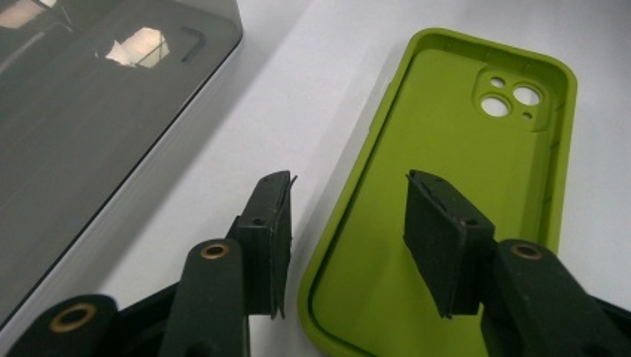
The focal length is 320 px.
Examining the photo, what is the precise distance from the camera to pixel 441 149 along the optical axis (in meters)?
0.14

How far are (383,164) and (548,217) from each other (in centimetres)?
6.4

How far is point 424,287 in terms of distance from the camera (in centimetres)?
11.3

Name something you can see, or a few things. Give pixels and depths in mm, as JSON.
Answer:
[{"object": "wall", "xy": [337, 214], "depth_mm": 120}]

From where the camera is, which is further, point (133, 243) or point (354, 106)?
point (354, 106)

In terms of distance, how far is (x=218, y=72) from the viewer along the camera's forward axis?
16.5 centimetres

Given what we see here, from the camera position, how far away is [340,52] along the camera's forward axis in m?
0.17

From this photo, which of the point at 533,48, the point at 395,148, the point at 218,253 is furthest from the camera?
the point at 533,48

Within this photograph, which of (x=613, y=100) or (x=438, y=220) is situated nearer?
(x=438, y=220)

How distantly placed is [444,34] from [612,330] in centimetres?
14.7

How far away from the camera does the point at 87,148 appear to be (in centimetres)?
14.4

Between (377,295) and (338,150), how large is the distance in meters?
0.06

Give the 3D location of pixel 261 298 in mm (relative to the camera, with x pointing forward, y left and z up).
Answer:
(73, 12, -27)

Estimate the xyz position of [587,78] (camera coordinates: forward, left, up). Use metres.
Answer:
(0.157, -0.133, 0.049)

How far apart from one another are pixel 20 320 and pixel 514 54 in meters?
0.23

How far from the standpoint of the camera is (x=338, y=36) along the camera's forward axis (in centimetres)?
17.6

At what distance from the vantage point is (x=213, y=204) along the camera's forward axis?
13.2 centimetres

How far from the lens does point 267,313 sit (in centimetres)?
7.4
